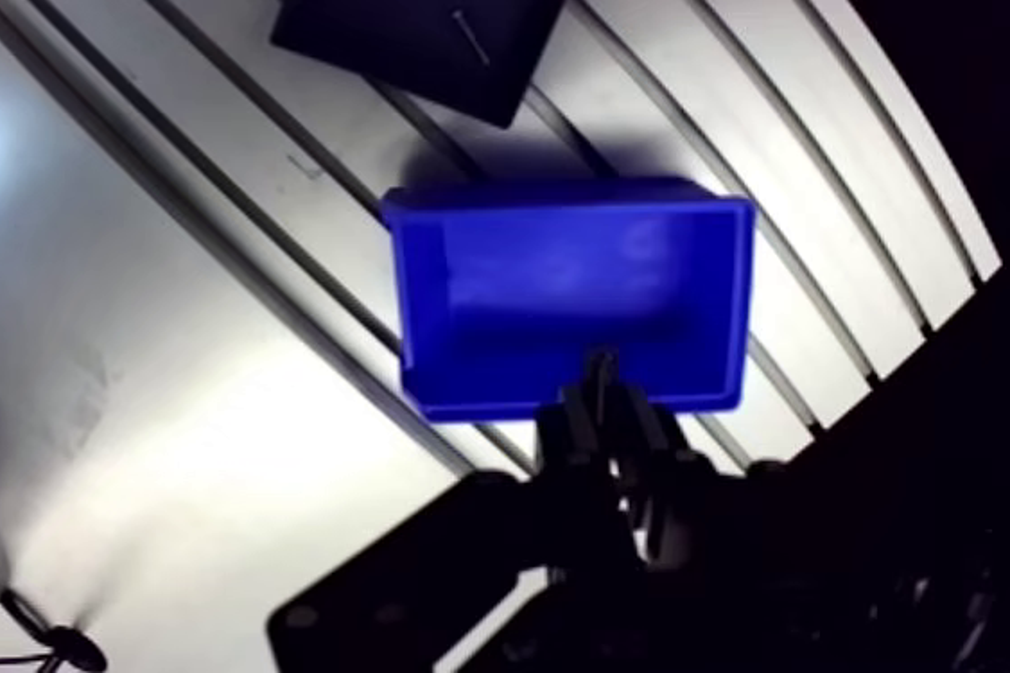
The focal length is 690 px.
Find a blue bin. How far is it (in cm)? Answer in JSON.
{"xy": [551, 271], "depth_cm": 37.0}
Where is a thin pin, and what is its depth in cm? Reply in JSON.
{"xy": [472, 38], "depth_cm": 31.6}
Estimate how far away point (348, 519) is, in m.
0.425
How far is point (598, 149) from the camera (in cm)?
34.4
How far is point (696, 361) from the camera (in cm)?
34.4
